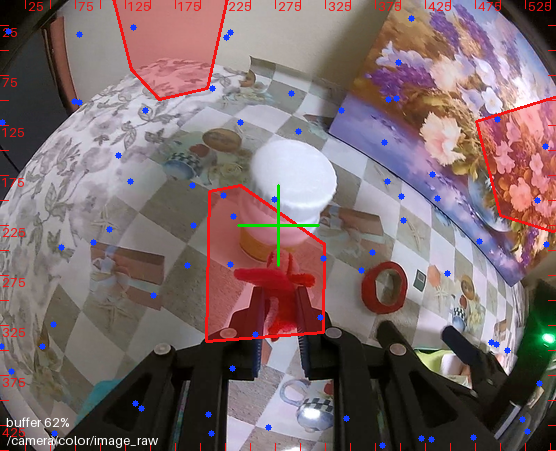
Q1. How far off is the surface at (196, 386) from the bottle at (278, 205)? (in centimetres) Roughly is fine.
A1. 9 cm.

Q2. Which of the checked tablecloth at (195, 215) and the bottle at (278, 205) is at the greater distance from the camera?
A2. The checked tablecloth.

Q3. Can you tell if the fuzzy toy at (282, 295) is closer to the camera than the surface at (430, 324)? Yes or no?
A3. Yes.

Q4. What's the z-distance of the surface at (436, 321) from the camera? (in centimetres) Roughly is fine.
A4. 20 cm.

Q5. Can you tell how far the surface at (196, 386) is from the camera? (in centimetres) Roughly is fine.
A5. 5 cm.

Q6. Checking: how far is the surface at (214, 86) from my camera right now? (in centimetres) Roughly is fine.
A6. 29 cm.

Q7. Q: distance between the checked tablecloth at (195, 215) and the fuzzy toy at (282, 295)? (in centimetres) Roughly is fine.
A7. 13 cm.

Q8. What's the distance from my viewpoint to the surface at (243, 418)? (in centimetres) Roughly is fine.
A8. 13 cm.

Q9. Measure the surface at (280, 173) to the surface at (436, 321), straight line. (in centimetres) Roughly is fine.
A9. 27 cm.

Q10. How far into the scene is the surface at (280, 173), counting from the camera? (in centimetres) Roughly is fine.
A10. 11 cm.

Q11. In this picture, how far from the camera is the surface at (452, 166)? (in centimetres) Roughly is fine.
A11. 23 cm.

